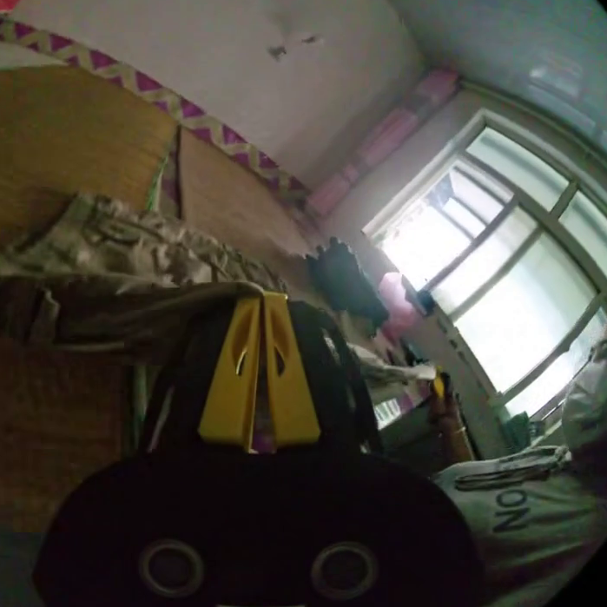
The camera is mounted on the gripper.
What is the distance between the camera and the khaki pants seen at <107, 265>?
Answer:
34.7 cm.
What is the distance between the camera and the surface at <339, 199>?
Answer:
255.4 cm.
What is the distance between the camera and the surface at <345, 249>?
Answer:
120.7 cm.
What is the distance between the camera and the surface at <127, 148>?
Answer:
63.4 cm.
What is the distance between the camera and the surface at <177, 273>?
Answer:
48.9 cm.
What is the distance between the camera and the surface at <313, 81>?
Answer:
172.9 cm.
